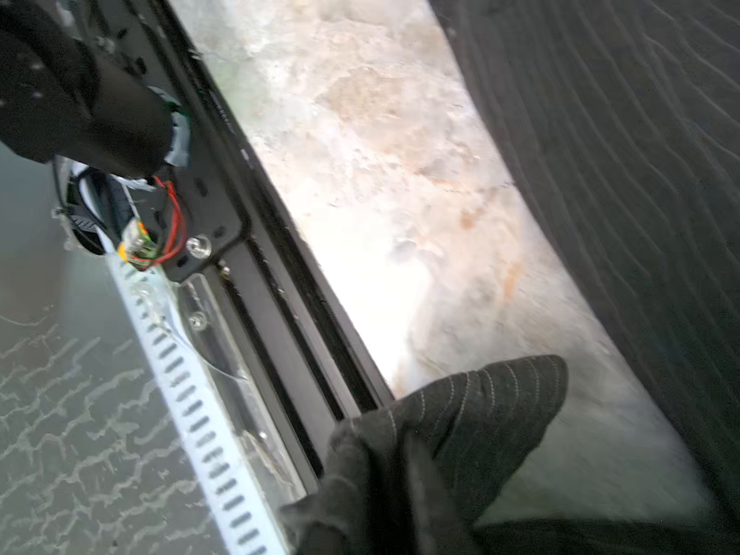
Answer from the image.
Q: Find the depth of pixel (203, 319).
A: 22.8 centimetres.
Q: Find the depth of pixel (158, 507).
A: 23.0 centimetres.
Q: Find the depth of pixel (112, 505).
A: 24.0 centimetres.
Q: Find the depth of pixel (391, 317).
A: 20.0 centimetres.
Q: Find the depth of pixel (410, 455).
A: 8.2 centimetres.
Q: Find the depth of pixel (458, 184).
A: 19.2 centimetres.
